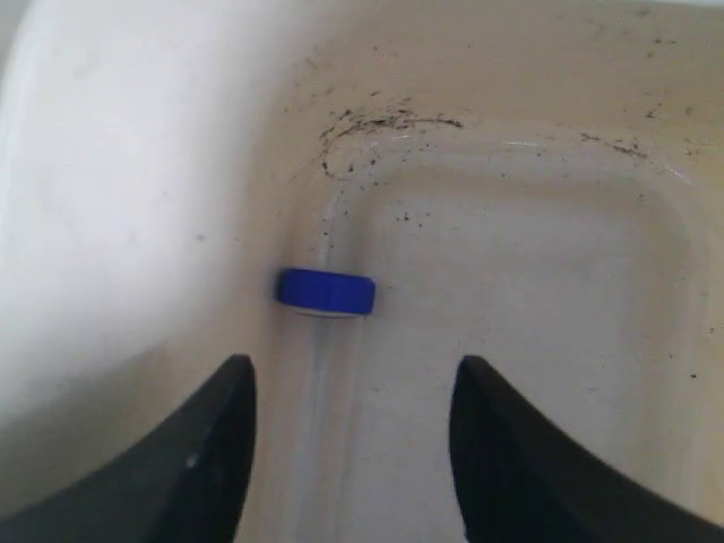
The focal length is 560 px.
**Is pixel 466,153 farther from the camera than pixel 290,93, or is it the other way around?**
Pixel 466,153.

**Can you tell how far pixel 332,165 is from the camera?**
0.21 m.

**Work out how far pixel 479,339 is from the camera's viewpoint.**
0.20 m.

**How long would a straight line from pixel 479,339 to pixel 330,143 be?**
0.09 m.

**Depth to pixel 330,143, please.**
0.21 m.

